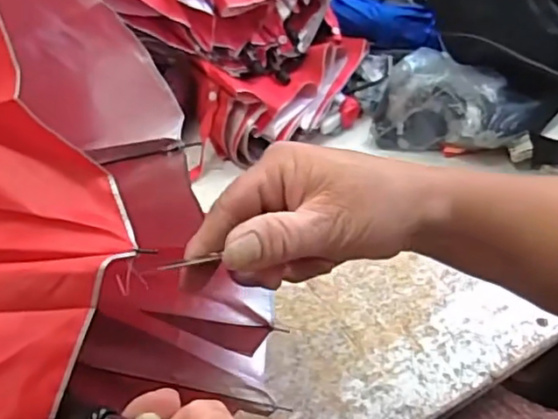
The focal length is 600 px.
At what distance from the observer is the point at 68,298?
0.249 meters

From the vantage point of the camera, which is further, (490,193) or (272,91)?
(272,91)

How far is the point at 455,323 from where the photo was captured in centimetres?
56.0

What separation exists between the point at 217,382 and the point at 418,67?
48.5cm

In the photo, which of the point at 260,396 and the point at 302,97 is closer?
the point at 260,396

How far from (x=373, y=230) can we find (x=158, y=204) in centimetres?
10.5

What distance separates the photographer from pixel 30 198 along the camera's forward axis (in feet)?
0.882

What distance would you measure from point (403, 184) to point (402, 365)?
28.8 centimetres

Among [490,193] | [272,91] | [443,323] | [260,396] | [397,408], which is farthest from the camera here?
[272,91]

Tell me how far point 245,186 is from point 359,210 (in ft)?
0.184

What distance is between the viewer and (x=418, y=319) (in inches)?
22.29

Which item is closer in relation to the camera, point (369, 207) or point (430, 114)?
point (369, 207)

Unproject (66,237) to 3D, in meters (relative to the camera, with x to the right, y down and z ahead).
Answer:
(-0.089, 0.012, 0.260)

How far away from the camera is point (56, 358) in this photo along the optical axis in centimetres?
24.9

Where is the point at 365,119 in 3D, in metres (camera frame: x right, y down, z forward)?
(0.116, -0.118, 0.783)

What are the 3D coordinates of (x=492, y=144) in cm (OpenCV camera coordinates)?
(25.4, -7.7, 69.1)

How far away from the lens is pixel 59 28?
30.6 cm

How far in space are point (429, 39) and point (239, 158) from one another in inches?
12.07

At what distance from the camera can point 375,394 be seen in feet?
1.690

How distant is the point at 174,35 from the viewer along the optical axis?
0.699m

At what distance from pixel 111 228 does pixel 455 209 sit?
0.171 m

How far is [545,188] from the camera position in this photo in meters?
0.340

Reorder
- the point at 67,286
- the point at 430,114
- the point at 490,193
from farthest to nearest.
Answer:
the point at 430,114 → the point at 490,193 → the point at 67,286
